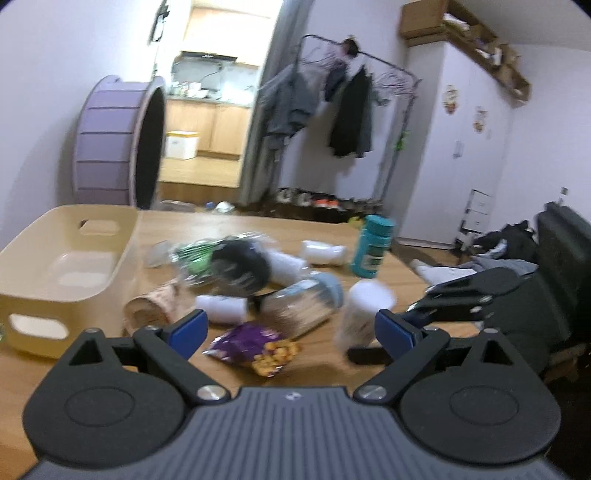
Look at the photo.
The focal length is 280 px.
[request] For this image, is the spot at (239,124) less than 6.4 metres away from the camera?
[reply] yes
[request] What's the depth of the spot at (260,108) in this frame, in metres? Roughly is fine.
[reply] Looks like 1.8 metres.
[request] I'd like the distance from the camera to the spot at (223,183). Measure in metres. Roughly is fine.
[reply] I'd say 2.2 metres.
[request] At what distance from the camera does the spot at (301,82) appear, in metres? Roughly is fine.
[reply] The depth is 1.7 metres.
